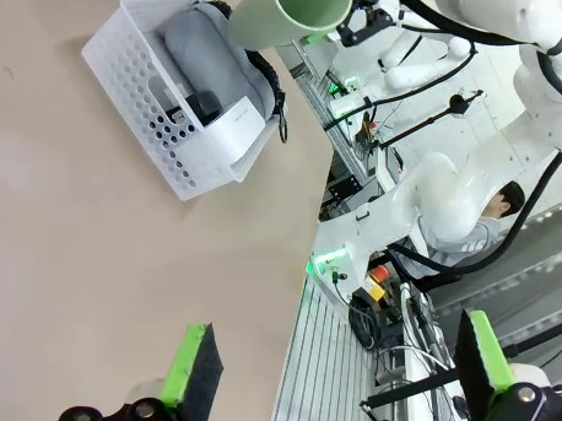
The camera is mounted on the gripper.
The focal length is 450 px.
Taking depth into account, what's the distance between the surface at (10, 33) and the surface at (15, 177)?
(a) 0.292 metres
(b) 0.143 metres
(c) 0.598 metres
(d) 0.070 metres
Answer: b
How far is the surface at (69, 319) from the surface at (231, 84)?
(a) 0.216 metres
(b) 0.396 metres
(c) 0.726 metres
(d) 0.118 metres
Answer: b
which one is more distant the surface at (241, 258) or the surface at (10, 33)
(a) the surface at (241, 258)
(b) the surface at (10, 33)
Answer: a
